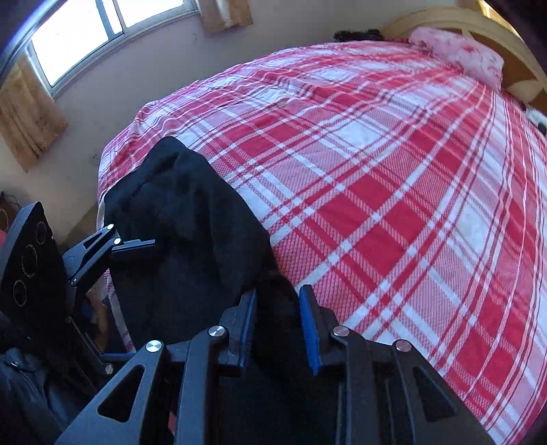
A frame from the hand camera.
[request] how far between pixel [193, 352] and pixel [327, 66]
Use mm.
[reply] 521 mm
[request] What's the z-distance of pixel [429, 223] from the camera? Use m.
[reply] 0.15 m
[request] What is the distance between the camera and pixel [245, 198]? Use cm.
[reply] 18 cm
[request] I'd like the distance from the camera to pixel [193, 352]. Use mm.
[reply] 62 mm
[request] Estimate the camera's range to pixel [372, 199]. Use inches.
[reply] 7 in
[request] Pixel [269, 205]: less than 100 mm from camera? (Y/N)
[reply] N
